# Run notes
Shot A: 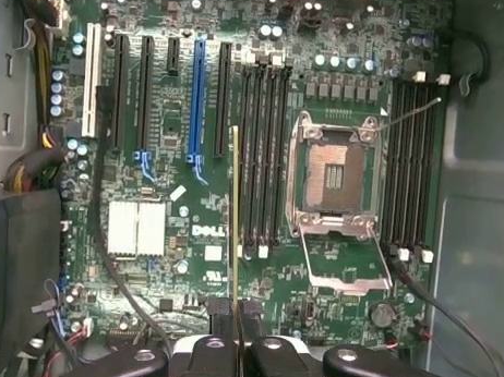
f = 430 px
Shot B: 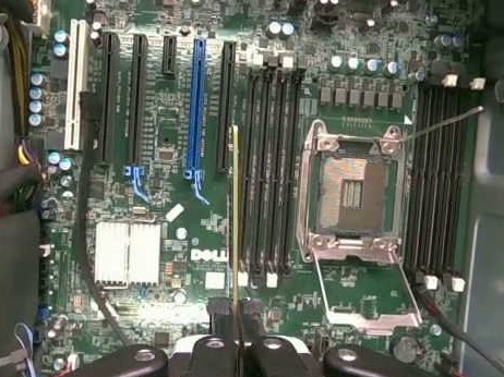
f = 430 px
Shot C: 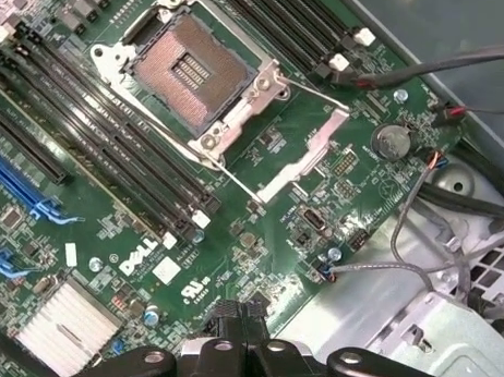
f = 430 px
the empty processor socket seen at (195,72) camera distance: 9.7 inches.
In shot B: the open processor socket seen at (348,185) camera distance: 12.5 inches.
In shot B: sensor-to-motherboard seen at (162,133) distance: 11.7 inches.
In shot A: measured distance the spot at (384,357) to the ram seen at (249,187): 9.8 inches.
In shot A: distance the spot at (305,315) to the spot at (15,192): 9.3 inches.
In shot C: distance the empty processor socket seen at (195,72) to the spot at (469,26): 5.5 inches.
